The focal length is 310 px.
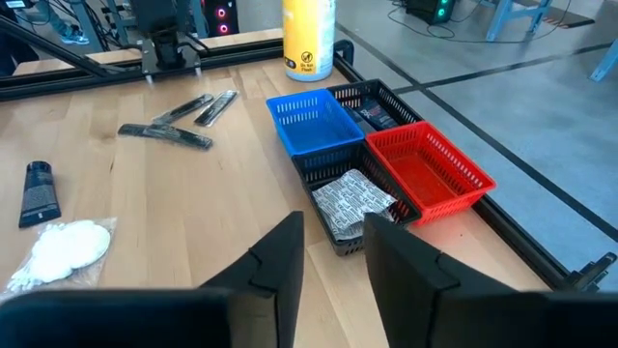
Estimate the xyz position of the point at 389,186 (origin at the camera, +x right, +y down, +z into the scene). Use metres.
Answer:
(0.109, 0.016, 0.411)

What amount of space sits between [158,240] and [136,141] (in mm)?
227

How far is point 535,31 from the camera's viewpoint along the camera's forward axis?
10.057 ft

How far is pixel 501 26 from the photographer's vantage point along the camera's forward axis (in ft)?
9.475

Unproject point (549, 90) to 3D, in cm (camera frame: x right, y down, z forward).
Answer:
(178.8, -61.1, 227.6)

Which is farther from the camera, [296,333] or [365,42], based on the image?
[365,42]

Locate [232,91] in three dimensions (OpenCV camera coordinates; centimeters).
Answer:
(-15.6, -17.2, 65.4)

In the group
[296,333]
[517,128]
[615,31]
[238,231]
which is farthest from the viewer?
[615,31]

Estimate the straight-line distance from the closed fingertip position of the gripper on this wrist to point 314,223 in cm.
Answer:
31.4

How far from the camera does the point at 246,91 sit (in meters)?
0.662

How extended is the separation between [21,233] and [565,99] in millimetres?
2895

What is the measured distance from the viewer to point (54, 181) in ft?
1.551

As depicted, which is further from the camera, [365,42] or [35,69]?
[365,42]

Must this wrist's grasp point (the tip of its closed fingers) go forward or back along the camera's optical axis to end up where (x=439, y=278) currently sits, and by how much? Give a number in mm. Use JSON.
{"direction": "back", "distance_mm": 46}

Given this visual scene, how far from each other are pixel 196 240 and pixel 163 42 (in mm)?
485

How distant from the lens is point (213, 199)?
448mm

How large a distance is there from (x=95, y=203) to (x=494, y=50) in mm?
3261

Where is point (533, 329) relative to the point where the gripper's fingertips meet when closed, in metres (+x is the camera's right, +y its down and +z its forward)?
(0.017, 0.001, -0.071)

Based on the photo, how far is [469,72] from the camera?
8.069 ft

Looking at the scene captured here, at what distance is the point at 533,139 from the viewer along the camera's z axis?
185.7cm

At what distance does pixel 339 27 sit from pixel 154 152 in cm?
309.7

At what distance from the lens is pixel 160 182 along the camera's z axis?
1.552ft

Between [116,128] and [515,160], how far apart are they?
6.222ft

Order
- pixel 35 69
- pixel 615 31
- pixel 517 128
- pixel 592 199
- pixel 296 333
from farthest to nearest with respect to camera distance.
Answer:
pixel 615 31
pixel 517 128
pixel 592 199
pixel 35 69
pixel 296 333

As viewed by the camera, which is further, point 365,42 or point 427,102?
point 365,42

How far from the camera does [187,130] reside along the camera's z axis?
567 mm

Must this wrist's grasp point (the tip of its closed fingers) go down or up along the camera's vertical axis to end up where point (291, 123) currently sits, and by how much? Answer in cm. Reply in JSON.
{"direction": "up", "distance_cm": 11.0}
